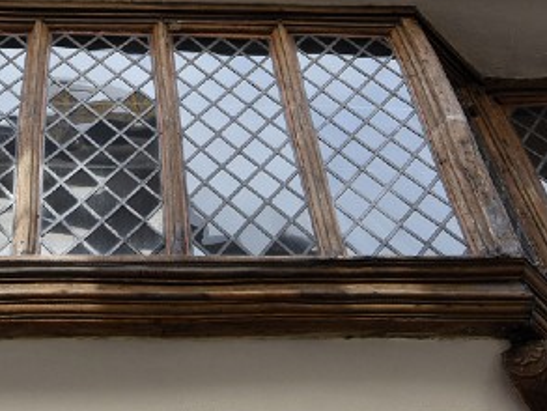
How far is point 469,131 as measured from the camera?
456cm

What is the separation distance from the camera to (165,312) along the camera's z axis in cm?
349

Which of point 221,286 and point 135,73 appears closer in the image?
point 221,286

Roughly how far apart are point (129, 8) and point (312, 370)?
2.13 meters

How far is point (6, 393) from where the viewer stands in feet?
11.1

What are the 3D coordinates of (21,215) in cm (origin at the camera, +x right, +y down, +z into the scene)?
(-85, 4, 384)

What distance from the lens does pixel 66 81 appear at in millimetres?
4621

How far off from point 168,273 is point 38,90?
52.4 inches

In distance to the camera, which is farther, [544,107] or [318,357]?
[544,107]

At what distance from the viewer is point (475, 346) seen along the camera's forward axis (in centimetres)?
375

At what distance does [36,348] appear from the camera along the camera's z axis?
3.46 m

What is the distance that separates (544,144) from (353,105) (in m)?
1.10

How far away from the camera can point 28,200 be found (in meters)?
3.90

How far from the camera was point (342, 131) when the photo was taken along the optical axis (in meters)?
4.57

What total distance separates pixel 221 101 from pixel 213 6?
0.67 metres

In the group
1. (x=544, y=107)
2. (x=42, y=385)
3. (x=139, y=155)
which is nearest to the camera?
(x=42, y=385)

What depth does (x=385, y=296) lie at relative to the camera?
3.65 m

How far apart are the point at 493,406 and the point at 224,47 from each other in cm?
205

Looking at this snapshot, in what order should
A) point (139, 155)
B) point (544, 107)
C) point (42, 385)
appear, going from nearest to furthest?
point (42, 385) → point (139, 155) → point (544, 107)

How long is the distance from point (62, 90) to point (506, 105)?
2.17 meters

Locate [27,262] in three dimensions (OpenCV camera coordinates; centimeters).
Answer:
(-76, 18, 349)

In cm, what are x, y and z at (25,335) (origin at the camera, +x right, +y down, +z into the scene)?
(-75, 39, 343)

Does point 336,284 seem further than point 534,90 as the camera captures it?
No
